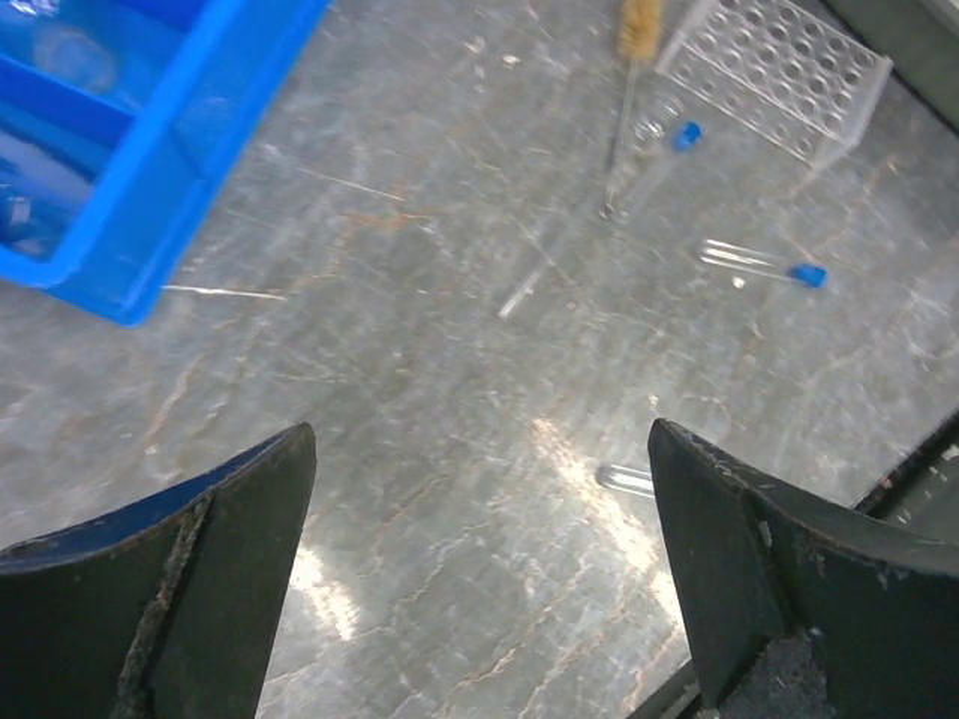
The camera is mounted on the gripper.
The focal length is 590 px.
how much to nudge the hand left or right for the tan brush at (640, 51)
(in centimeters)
10.1 right
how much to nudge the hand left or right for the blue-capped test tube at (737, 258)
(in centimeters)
16.2 right
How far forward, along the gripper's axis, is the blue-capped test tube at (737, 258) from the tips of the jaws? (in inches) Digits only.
8.2
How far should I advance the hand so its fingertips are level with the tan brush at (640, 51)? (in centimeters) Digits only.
31.5
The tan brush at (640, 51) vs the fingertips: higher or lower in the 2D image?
higher
